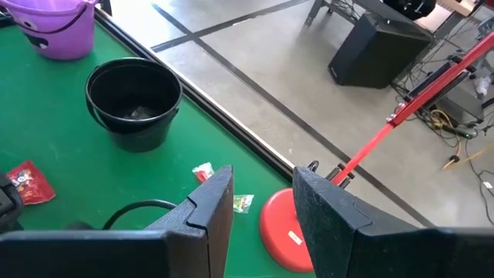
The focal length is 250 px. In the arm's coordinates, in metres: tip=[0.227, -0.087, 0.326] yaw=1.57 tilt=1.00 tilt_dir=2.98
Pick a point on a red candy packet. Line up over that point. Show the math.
Red candy packet: pixel (26, 177)
Going straight down, the gripper lands at: (197, 276)
Gap right in the image ~ -0.275 m
Gap up in the image ~ 0.121 m
Image right, in the arm's axes = (cos(yaw), sin(yaw)) = (cos(1.57), sin(1.57)) = (0.001, 1.000)
Image up, in the arm's axes = (-sin(yaw), cos(yaw)) = (-1.000, 0.001)
Move = gap right * image right + gap up * image up = -0.275 * (0.001, 1.000) + 0.121 * (-1.000, 0.001) = (-0.121, -0.275) m
Goal = tip + move = (0.227, -0.087) + (-0.121, -0.275) = (0.106, -0.362) m
Length of the move = sqrt((-0.121)**2 + (-0.275)**2) = 0.300 m
Lined up before moving (within 0.02 m)? 0.300 >= 0.02, so no
